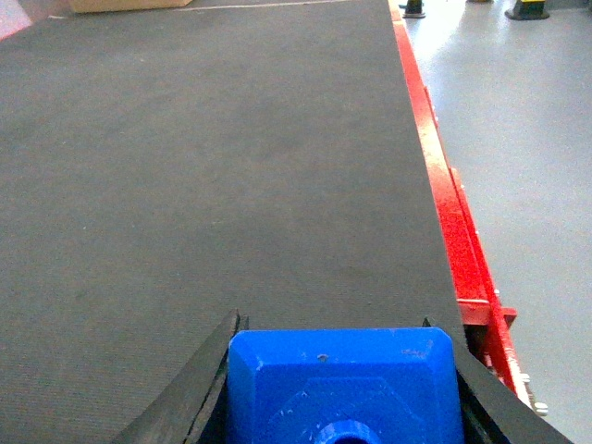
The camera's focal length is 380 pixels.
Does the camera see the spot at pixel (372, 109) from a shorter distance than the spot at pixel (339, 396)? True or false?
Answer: False.
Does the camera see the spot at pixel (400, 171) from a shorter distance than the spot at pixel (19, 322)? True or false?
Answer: False.
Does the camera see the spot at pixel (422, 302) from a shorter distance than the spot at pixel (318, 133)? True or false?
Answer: True.
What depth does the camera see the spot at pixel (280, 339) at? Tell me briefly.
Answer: Somewhere near 0.075 m.
